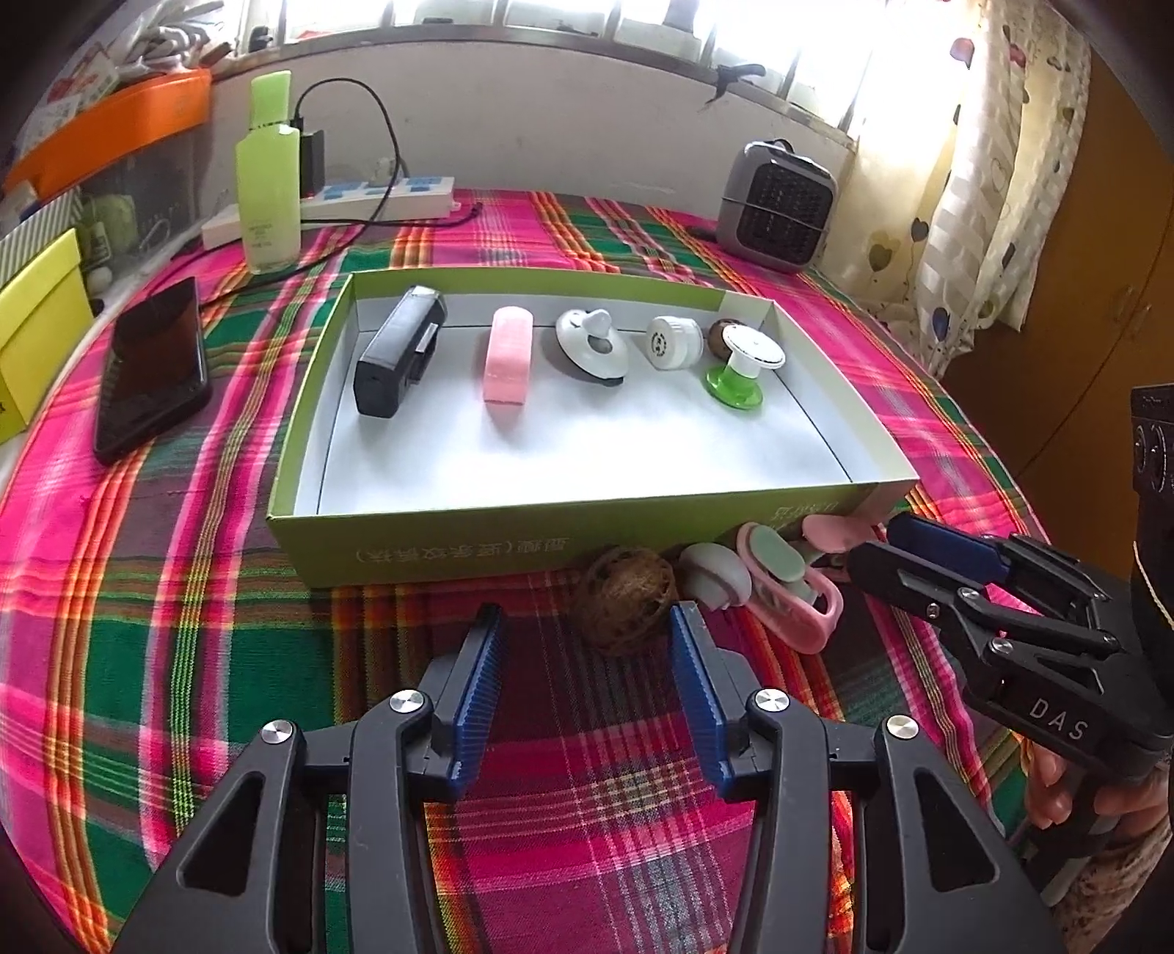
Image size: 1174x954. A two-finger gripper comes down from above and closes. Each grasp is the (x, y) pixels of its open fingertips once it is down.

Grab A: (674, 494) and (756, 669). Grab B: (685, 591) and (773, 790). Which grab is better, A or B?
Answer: A

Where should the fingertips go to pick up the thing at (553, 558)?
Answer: [[818, 463], [909, 506]]

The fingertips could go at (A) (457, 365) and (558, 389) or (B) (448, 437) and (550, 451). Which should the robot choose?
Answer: A

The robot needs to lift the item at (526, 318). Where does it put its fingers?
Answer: [[464, 367], [550, 375]]

